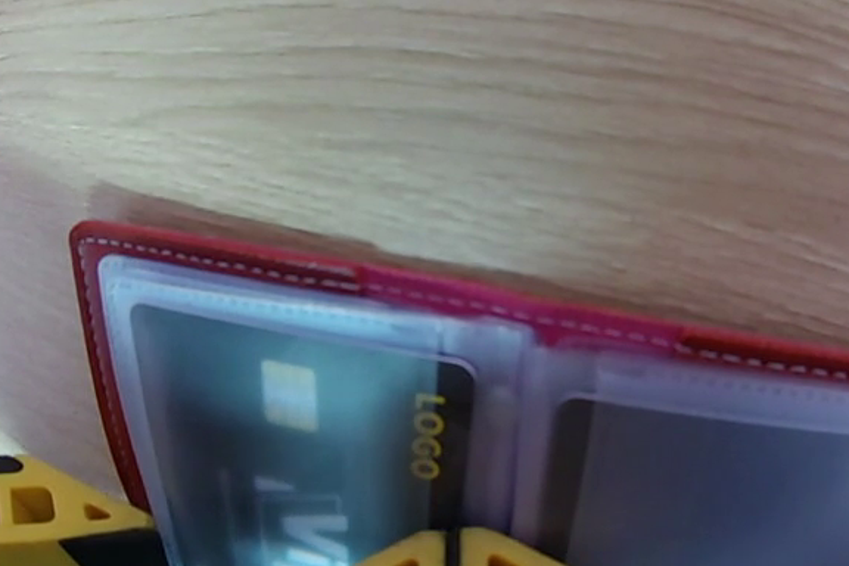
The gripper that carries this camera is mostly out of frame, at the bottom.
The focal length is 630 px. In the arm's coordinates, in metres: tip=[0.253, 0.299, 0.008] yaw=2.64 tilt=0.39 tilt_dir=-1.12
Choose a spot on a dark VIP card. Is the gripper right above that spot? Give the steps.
Dark VIP card: at (322, 448)
Spot straight below the gripper: (467, 542)
Offset right in the picture ≈ -0.020 m
Offset up in the picture ≈ 0.020 m
Picture right, in the arm's axes = (cos(yaw), sin(yaw)) = (cos(2.64), sin(2.64)) = (-0.877, 0.481)
Picture up, in the arm's axes = (-sin(yaw), cos(yaw)) = (-0.481, -0.877)
Move = offset right * picture right + offset up * picture up = -0.020 * (-0.877, 0.481) + 0.020 * (-0.481, -0.877) = (0.008, -0.027) m
Goal = tip + move = (0.253, 0.299) + (0.008, -0.027) = (0.261, 0.272) m
Distance to move = sqrt(0.008^2 + (-0.027)^2) = 0.028 m
Lined up (within 0.02 m)? 0.028 >= 0.02, so no
